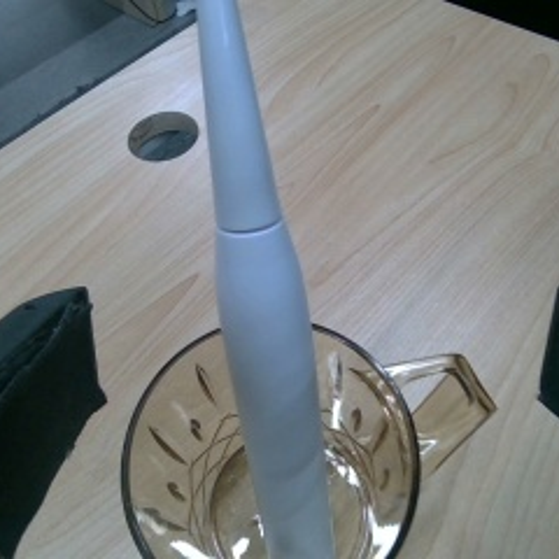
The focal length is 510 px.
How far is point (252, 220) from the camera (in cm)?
11.2
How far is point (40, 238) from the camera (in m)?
0.31
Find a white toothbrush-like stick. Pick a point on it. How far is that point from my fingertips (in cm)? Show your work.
Where the fingertips would meet: pixel (306, 313), depth ≈ 11.4 cm
White toothbrush-like stick: pixel (259, 306), depth ≈ 11.6 cm
Ahead = object depth − fingertip depth = 11.6 − 11.4 = 0.2 cm
Right of the fingertips ≈ -1.0 cm
Down from the fingertips ≈ -0.1 cm
Straight-line distance = √(ahead² + right² + down²) = √(0.2² + (-1.0)² + (-0.1)²) = 1.0 cm
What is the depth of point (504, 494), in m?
0.21
